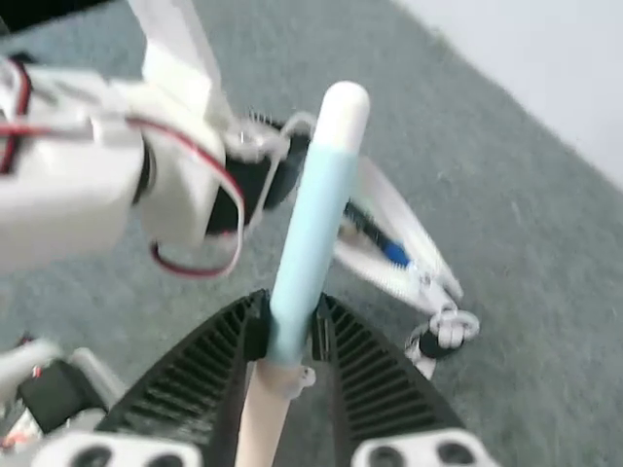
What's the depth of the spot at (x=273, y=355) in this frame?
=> 13.3 cm
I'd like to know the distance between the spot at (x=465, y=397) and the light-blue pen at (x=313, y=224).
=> 28.6 cm
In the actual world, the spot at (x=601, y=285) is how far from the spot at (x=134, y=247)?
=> 43.1 cm
